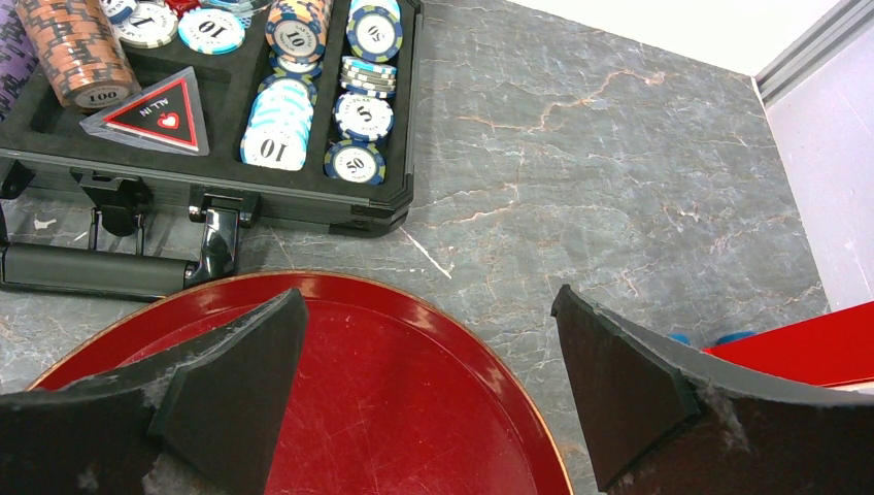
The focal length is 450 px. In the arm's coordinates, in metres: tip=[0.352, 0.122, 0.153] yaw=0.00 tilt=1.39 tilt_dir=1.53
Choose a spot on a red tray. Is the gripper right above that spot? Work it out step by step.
Red tray: pixel (413, 420)
Going straight down, the gripper lands at: (379, 382)
Error right in the image ≈ 0.022 m
Error up in the image ≈ -0.020 m
Image right, in the arm's axes = (cos(yaw), sin(yaw)) = (cos(0.00), sin(0.00)) = (1.000, 0.000)
Image up, in the arm's axes = (-sin(yaw), cos(yaw)) = (0.000, 1.000)
Move = error right × image right + error up × image up = 0.022 × (1.000, 0.000) + (-0.020) × (0.000, 1.000) = (0.022, -0.020) m
Target = tip + move = (0.352, 0.122) + (0.022, -0.020) = (0.374, 0.102) m
Distance to move = √(0.022² + (-0.020)²) = 0.030 m
Lined up (within 0.02 m)? 0.030 ≥ 0.02, so no
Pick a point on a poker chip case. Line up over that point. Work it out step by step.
Poker chip case: pixel (62, 164)
Going straight down, the gripper lands at: (379, 382)
Error right in the image ≈ -0.179 m
Error up in the image ≈ 0.093 m
Image right, in the arm's axes = (cos(yaw), sin(yaw)) = (cos(0.00), sin(0.00)) = (1.000, 0.000)
Image up, in the arm's axes = (-sin(yaw), cos(yaw)) = (0.000, 1.000)
Move = error right × image right + error up × image up = -0.179 × (1.000, 0.000) + 0.093 × (0.000, 1.000) = (-0.179, 0.093) m
Target = tip + move = (0.352, 0.122) + (-0.179, 0.093) = (0.173, 0.215) m
Distance to move = √((-0.179)² + 0.093²) = 0.202 m
Lined up before moving (within 0.02 m)? 0.202 ≥ 0.02, so no
